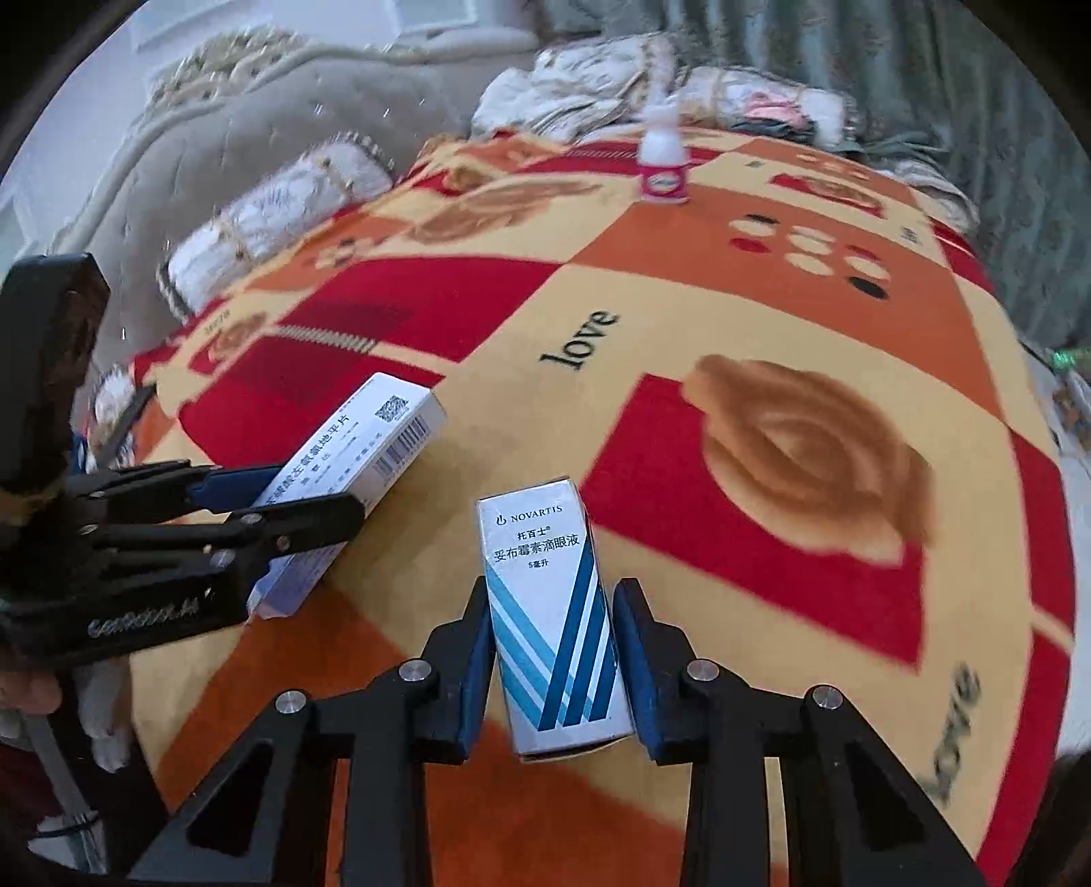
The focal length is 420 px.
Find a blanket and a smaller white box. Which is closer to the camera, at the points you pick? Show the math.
Blanket: at (774, 380), depth ≈ 18.4 cm
Smaller white box: at (566, 700), depth ≈ 8.0 cm
Comparison: 8.0 < 18.4
Answer: smaller white box
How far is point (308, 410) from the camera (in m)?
0.23
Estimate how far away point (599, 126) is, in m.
1.06
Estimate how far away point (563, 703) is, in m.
0.08
